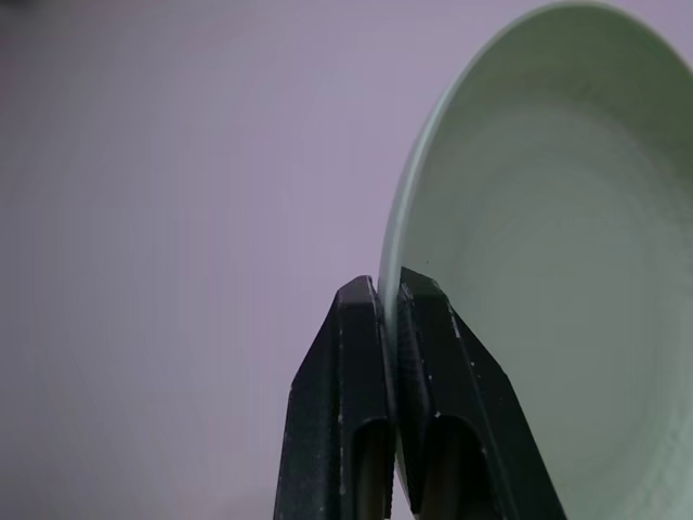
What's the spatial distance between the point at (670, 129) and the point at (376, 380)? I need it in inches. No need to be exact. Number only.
6
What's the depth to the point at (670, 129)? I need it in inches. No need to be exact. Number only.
6
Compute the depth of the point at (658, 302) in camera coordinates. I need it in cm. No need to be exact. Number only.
16
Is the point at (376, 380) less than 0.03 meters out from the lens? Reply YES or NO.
NO
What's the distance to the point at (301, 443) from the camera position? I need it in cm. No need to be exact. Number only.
6
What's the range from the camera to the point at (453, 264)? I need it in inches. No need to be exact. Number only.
5
